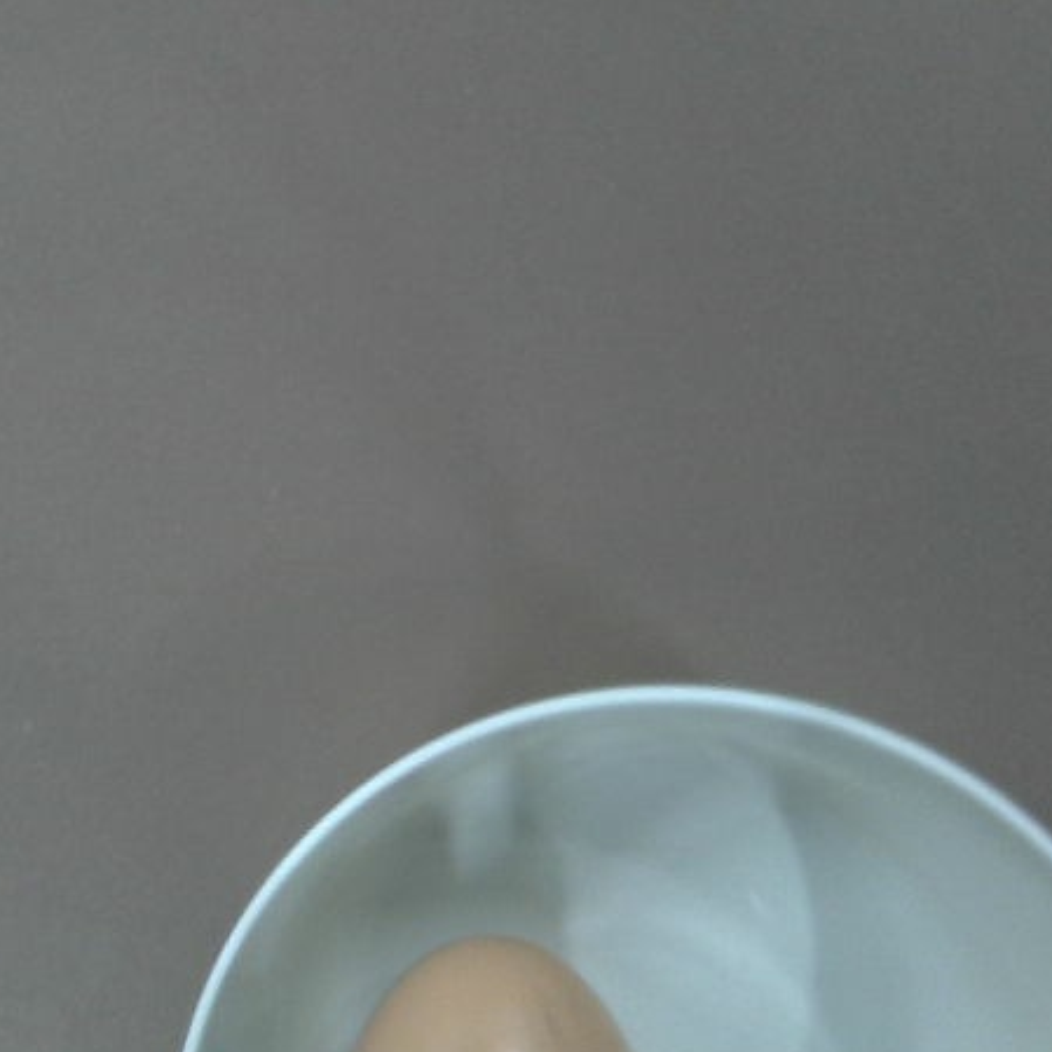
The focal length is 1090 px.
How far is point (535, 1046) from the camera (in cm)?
14.4
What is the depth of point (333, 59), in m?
0.17
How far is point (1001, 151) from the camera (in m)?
0.17
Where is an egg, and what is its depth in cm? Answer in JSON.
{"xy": [488, 1020], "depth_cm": 14.7}
